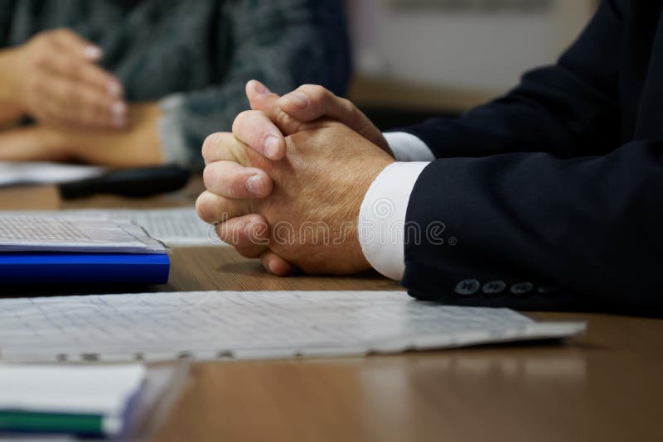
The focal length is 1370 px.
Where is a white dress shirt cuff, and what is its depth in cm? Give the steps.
Location: (388, 218)
Endpoints: (378, 271), (397, 162)
Apparent size = √((397 − 378)² + (271 − 162)²) = 111 px
Physical size ≈ 6.8 cm
Distance = focal length × physical size ÷ apparent size = 1370 × 6.8 ÷ 111 = 83.9 cm
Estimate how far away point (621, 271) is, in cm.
77.8
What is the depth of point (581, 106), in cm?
115.6
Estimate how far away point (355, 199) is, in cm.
86.5
